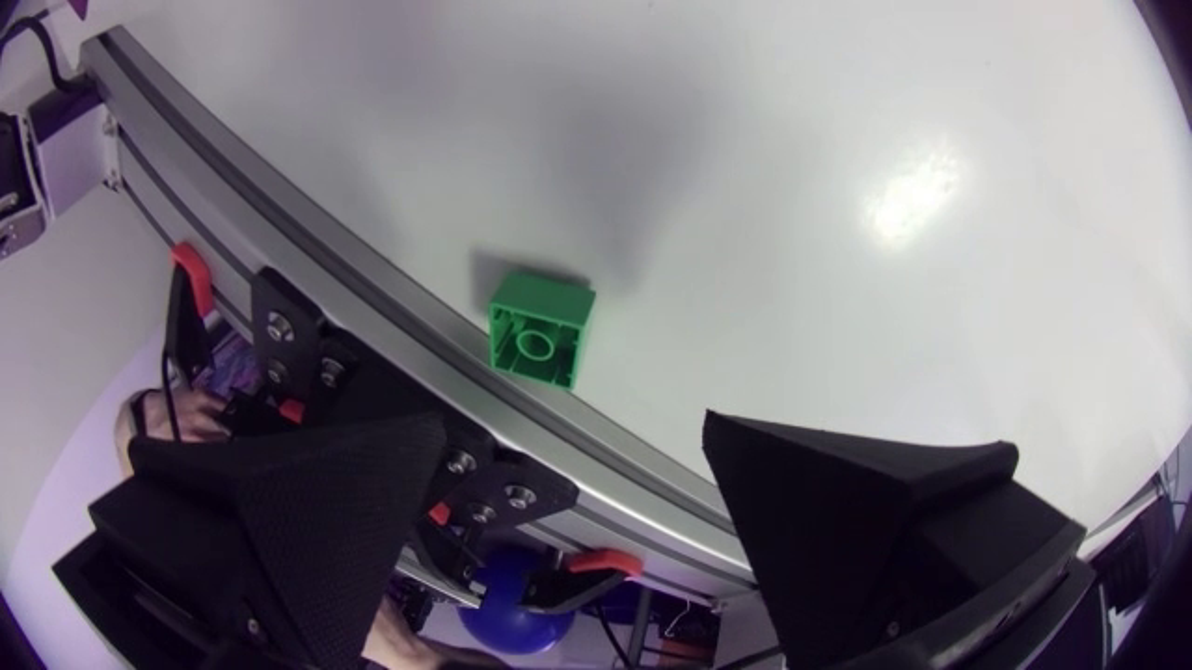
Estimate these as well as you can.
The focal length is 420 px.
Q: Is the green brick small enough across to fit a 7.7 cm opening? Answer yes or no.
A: yes
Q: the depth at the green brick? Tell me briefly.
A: In this image, the depth of the green brick is roughly 13.9 cm.
